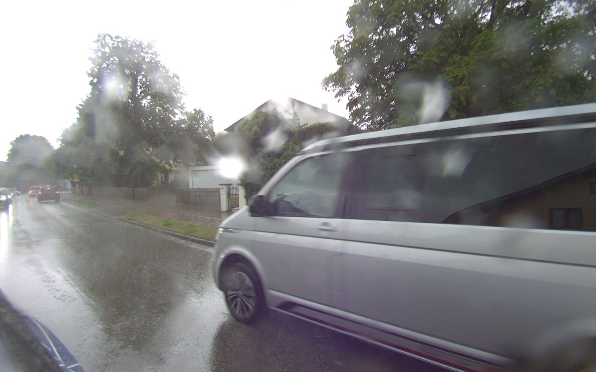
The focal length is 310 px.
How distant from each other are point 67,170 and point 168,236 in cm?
5128

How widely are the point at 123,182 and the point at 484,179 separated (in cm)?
3695

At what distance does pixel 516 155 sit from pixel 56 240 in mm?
11369

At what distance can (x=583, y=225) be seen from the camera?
5.31 feet

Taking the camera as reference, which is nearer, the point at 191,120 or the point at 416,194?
the point at 416,194

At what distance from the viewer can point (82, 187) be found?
42.3 meters

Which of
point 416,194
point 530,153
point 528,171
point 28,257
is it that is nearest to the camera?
point 528,171

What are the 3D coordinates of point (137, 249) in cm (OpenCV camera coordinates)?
(-1455, 583, 2894)

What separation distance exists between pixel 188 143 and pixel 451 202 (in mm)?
33234

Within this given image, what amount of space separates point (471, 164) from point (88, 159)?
121 ft

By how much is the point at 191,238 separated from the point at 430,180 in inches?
327

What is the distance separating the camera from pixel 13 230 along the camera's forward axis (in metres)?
11.7

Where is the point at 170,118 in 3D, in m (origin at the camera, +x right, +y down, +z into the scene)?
(-11.73, -6.17, 29.54)

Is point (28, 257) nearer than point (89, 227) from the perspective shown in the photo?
Yes

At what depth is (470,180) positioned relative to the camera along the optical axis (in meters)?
2.05

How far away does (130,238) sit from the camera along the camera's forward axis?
9161mm

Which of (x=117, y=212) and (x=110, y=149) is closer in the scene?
(x=117, y=212)

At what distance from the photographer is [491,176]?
1891 millimetres

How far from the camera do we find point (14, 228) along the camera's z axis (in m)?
12.7

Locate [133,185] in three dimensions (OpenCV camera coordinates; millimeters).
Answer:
(-16102, 39, 31110)

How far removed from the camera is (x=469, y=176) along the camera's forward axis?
6.48 feet

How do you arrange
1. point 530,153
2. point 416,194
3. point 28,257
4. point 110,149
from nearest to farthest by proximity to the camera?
point 530,153, point 416,194, point 28,257, point 110,149

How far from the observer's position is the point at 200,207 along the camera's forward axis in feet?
56.2
